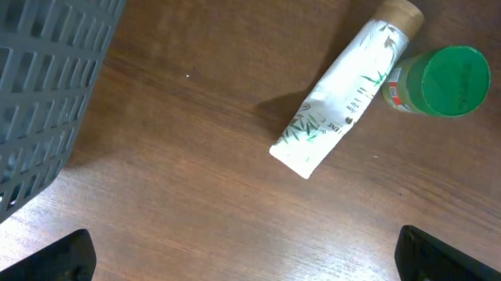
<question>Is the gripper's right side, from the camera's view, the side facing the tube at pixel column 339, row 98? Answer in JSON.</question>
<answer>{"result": "yes"}</answer>
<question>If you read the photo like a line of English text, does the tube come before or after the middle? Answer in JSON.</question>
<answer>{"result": "after"}</answer>
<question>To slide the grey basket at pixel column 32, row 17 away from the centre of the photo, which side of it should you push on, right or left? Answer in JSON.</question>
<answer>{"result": "right"}</answer>
